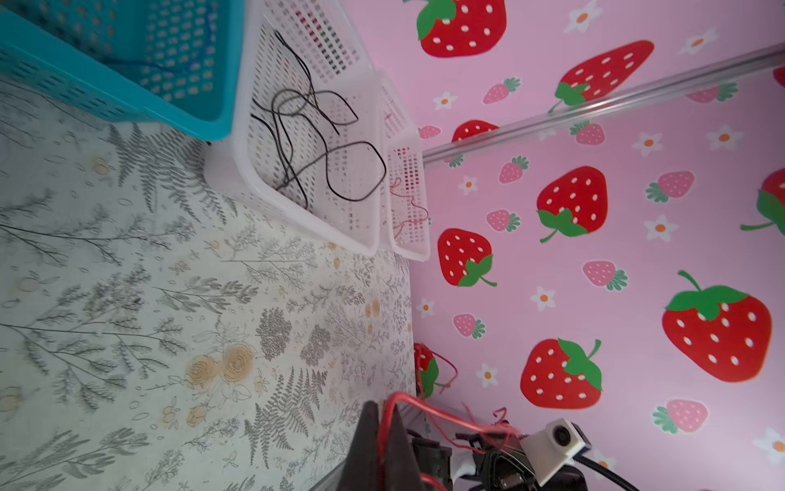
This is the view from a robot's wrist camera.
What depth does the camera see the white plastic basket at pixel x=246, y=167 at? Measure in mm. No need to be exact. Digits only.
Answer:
221
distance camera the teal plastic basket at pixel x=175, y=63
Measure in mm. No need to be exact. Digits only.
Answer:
235
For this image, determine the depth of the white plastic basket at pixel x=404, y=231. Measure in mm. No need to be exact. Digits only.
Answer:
736
